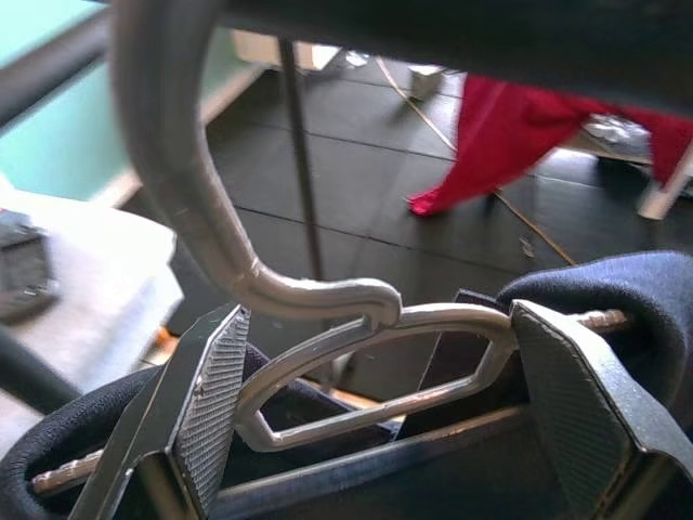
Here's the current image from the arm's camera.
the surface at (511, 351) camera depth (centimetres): 10.8
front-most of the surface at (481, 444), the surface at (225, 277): surface at (225, 277)
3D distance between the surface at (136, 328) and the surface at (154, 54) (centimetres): 85.7
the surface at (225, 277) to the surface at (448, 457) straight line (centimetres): 8.2
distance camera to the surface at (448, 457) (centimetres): 11.5
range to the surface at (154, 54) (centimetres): 6.6
